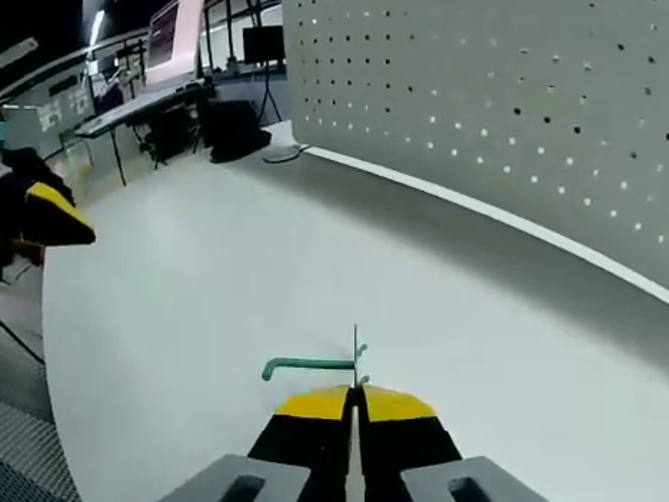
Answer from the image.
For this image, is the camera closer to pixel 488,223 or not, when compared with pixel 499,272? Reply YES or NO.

NO.

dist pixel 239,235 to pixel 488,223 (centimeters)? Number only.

21.9

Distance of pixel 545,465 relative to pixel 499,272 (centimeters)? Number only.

13.9

